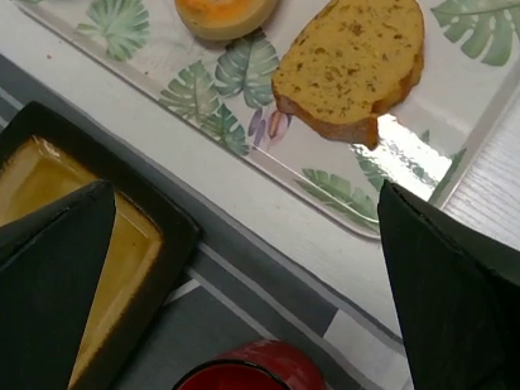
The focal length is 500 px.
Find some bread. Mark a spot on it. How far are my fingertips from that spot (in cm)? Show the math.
Where the fingertips would meet: pixel (245, 193), depth ≈ 14.9 cm
Bread: pixel (355, 62), depth ≈ 34.2 cm
Ahead = object depth − fingertip depth = 34.2 − 14.9 = 19.3 cm
Right of the fingertips ≈ 6.7 cm
Down from the fingertips ≈ -6.9 cm
Straight-line distance = √(ahead² + right² + down²) = √(19.3² + 6.7² + (-6.9)²) = 21.6 cm
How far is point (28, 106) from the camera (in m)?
0.408
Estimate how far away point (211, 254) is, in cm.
36.2
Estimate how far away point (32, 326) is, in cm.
9.5
